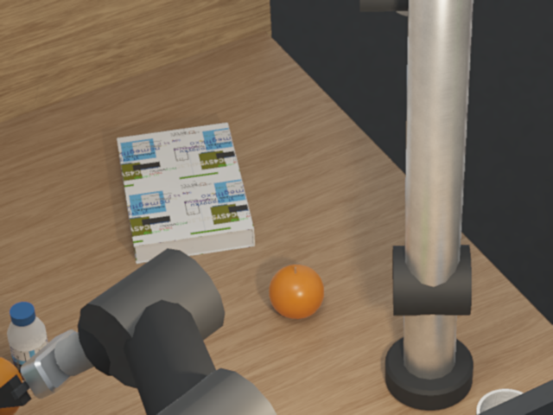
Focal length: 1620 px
Point [461, 169] is how far from the book near [185, 192]? No need to be exact. approx. 0.6 m
Point [219, 249] is how far from point [135, 167]? No need to be exact. approx. 0.2 m
Point [434, 354] is how far from point [199, 169]? No need to be exact. approx. 0.5 m
Point [228, 185] is how far from point [419, 169]? No need to be exact. approx. 0.6 m
What's the distance to the book near [185, 192] from the camera position? No need to be exact. approx. 2.2 m
What distance separates point [228, 185] from the camera? No need to be exact. approx. 2.2 m
Estimate depth: point [461, 169]. No need to be exact. approx. 1.7 m
